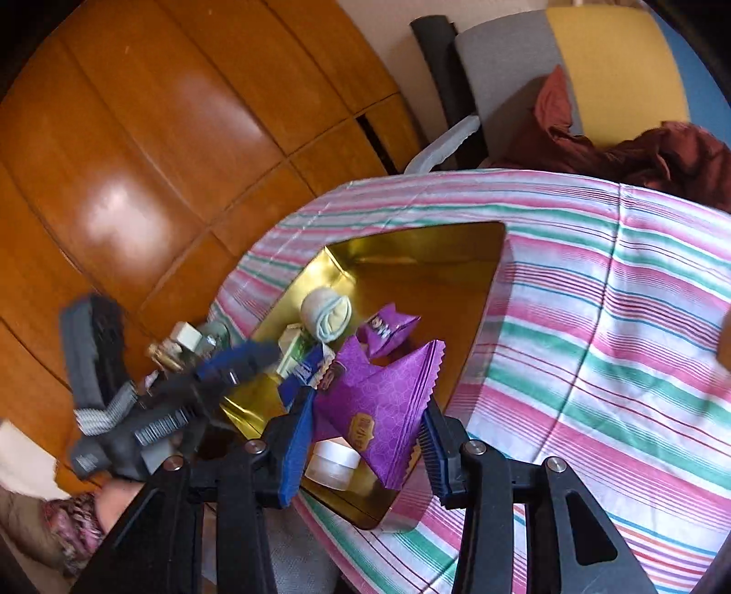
- Estimate how far from the lens the point at [153, 227] is. Measure in meters.
- 0.667 m
- Range to the point at [378, 336], in meters?
- 0.241 m
- distance camera the point at [351, 168]
Measure in meters.
- 1.064 m
